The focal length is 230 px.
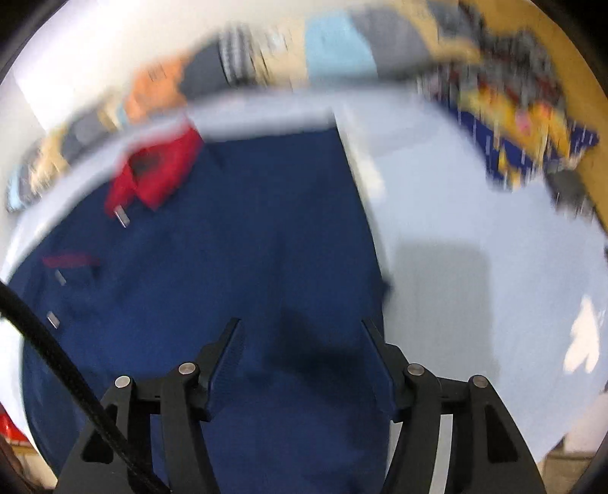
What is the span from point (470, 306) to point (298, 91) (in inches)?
17.77

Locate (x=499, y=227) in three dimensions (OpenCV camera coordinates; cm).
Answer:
(22.9, -3.9, 19.2)

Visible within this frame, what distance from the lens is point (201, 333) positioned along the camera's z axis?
0.166 metres

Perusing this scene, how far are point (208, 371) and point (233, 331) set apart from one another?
0.086ft

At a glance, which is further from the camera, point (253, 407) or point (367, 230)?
point (367, 230)

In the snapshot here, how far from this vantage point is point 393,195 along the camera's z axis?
22.1cm

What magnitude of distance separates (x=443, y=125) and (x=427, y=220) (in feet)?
0.768

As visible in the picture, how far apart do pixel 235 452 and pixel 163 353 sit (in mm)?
99

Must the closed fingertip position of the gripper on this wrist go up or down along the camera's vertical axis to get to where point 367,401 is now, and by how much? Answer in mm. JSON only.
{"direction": "down", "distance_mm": 55}

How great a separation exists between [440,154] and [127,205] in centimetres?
43.0

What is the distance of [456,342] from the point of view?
0.149 m

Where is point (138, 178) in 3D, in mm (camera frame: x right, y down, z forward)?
(-236, -122, 265)

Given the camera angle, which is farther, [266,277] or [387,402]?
[266,277]

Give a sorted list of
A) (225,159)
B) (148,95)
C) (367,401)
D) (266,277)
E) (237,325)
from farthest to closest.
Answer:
(148,95), (225,159), (266,277), (367,401), (237,325)

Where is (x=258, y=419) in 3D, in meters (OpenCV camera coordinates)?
(-0.028, 0.108, 0.133)

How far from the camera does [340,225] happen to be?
173mm

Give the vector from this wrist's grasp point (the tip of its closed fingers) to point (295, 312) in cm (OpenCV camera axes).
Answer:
(-0.4, -0.3, 2.4)

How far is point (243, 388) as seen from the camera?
14.3 cm

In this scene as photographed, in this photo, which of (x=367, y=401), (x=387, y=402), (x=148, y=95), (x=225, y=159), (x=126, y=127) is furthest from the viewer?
(x=126, y=127)

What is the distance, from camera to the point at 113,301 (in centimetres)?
18.9

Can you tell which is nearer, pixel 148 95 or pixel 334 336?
pixel 334 336

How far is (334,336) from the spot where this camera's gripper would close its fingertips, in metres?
0.026

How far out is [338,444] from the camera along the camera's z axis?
0.392 feet

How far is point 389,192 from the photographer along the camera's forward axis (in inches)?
8.80

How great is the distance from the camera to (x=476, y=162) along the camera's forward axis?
24.3cm

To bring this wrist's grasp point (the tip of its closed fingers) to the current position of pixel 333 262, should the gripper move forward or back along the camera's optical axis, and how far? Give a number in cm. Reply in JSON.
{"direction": "forward", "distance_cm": 3.2}

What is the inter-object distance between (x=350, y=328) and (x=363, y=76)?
457 mm
